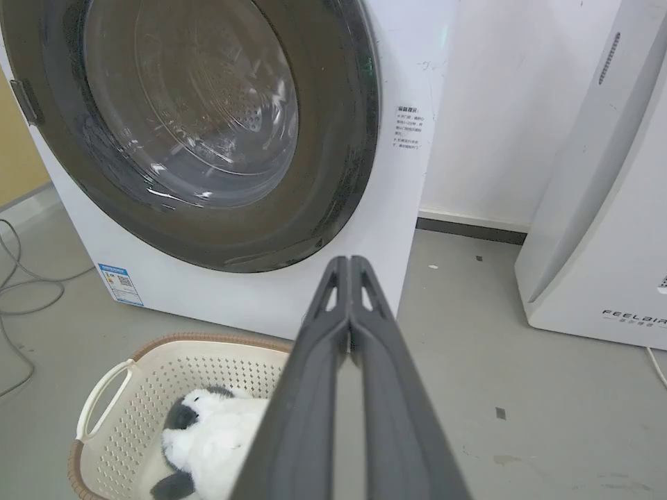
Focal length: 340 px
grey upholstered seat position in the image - Grey upholstered seat not found
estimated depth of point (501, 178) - 35 in
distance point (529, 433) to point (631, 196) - 17 in
